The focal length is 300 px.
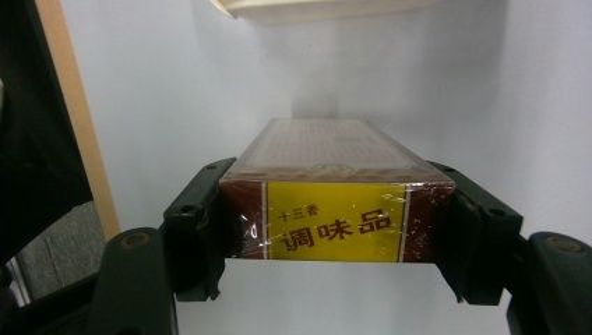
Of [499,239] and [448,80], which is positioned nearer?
[499,239]

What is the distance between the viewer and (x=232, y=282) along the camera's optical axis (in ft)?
0.89

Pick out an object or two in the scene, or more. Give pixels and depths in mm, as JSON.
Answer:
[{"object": "box", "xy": [335, 161], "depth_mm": 84}]

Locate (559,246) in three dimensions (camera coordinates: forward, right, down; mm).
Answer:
(62, 54, 16)

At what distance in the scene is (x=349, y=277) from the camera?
26.2 cm

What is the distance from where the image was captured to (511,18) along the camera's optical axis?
194 mm

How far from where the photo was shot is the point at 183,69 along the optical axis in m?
0.22

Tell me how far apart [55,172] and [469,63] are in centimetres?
41.3

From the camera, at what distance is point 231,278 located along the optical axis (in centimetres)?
27.1

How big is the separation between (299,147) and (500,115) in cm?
18.3

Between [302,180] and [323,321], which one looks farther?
[323,321]

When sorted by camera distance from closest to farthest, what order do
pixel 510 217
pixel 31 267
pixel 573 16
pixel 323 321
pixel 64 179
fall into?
1. pixel 510 217
2. pixel 573 16
3. pixel 323 321
4. pixel 64 179
5. pixel 31 267

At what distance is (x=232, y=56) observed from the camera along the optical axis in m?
0.21

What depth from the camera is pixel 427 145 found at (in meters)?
0.22

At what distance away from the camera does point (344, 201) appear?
66 millimetres

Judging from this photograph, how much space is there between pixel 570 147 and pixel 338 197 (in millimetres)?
242

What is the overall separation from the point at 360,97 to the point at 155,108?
0.499 ft

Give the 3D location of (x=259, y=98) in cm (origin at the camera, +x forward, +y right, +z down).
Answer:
(22.1, -2.6, -5.0)
